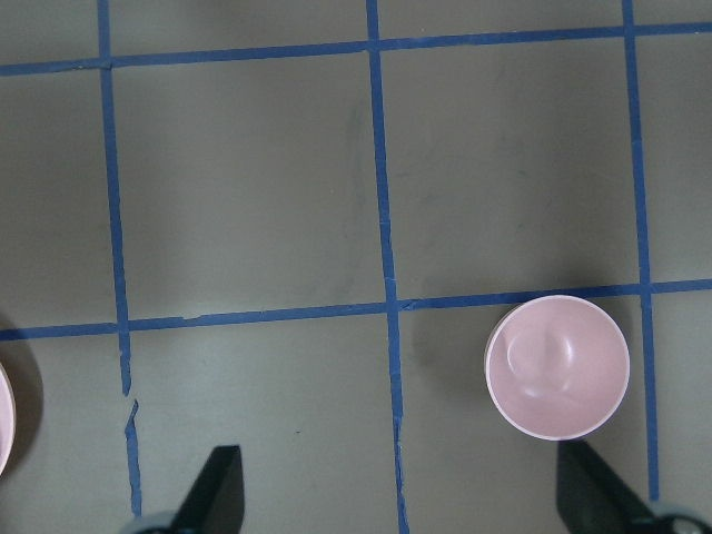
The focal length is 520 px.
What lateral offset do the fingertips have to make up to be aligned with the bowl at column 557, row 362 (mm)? Right 166 mm
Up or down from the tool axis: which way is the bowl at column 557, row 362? Down
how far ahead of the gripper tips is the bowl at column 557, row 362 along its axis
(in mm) ~304 mm
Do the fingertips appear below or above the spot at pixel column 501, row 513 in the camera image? Above
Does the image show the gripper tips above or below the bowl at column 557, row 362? Below
